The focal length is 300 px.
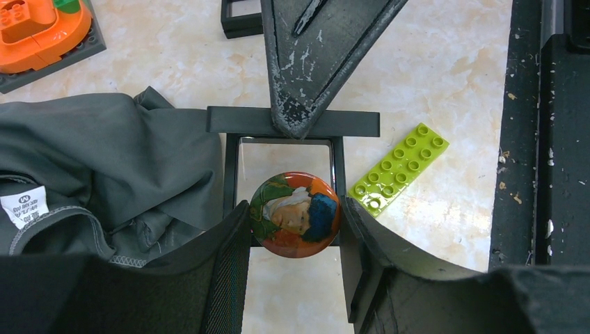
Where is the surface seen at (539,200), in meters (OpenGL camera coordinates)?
(0.206, -0.028, -0.255)

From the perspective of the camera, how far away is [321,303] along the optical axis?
0.231 meters

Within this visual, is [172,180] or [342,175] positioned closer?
[342,175]

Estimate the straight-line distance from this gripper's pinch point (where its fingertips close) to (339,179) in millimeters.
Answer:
31

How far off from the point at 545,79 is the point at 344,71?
0.993 ft

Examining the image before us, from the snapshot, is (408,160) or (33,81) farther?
(33,81)

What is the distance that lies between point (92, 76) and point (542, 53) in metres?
0.503

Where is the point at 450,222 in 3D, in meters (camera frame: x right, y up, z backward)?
(0.124, -0.045, -0.246)

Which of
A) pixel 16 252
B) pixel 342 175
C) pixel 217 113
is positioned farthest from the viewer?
pixel 16 252

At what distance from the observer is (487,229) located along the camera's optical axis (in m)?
0.240

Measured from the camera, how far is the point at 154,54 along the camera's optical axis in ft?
1.158

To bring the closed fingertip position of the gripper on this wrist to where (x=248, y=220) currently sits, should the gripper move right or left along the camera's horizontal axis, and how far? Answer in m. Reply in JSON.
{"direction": "left", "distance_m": 0.021}

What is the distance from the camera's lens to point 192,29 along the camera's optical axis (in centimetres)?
36.3

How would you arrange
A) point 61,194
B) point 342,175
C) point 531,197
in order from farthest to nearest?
point 531,197 > point 61,194 > point 342,175

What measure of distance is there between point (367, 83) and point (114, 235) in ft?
0.886

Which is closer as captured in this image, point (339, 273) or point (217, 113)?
point (217, 113)

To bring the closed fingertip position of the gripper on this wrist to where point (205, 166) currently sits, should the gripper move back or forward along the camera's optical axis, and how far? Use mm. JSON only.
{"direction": "forward", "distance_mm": 94}

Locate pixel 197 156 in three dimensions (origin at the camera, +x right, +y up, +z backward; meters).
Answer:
(-0.087, 0.009, -0.255)

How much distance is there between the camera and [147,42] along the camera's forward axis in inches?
14.25

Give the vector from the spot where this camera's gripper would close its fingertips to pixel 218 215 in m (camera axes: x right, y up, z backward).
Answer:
(-0.068, -0.021, -0.101)

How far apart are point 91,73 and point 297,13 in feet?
1.157

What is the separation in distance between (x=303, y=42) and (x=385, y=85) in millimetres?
220

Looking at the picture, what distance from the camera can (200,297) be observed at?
68mm

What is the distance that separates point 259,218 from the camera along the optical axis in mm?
133

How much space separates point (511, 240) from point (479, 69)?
0.553 feet

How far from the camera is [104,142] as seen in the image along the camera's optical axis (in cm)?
23.5

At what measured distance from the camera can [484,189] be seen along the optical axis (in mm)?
253
